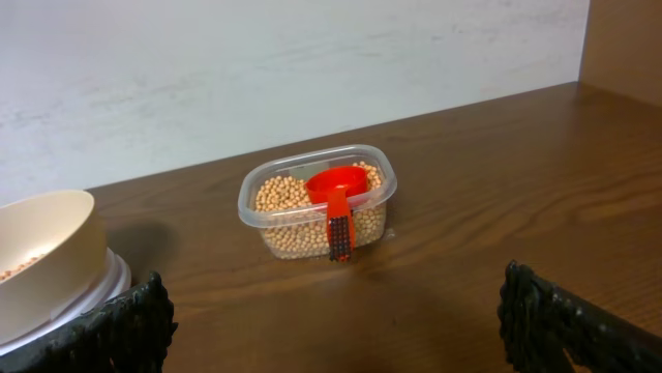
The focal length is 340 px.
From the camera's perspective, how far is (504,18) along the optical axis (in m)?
0.572

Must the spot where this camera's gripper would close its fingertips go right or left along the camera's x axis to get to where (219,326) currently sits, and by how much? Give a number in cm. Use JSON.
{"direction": "left", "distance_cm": 9.7}

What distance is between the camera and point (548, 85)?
64.3 centimetres

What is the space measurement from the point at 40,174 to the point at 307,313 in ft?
1.892

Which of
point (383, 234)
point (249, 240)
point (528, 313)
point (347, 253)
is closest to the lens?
point (528, 313)

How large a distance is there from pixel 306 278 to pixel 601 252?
0.881 ft

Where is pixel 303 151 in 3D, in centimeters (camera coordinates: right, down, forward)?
(-4.2, -5.7, 58.5)

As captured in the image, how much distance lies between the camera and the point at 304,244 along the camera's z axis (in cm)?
33.4

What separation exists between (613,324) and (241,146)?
0.598 m

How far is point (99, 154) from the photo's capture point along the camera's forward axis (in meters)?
0.579

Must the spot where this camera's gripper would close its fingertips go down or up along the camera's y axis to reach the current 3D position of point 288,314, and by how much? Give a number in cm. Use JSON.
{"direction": "down", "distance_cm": 8.1}

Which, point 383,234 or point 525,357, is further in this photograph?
point 383,234

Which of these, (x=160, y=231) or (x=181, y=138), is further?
(x=181, y=138)

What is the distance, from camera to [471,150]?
48.8 cm

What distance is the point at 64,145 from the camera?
0.563 meters

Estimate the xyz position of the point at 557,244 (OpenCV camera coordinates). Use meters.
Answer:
(0.215, 0.055, 0.312)

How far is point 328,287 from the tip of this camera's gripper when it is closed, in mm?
231

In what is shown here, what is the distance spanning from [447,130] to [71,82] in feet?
1.979

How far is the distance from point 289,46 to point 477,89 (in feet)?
1.170

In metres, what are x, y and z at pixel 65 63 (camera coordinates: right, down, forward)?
(-0.399, -0.184, 0.505)

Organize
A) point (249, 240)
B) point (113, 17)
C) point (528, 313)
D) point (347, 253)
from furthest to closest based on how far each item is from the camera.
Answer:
point (113, 17) > point (249, 240) > point (347, 253) > point (528, 313)

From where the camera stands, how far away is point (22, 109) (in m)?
0.527

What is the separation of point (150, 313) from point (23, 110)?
63.9 centimetres

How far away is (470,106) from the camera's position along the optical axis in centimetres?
62.6

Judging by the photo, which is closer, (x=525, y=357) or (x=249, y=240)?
(x=525, y=357)

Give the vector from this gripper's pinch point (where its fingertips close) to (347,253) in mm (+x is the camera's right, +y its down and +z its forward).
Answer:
(14, 15, 152)

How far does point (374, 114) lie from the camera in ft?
2.036
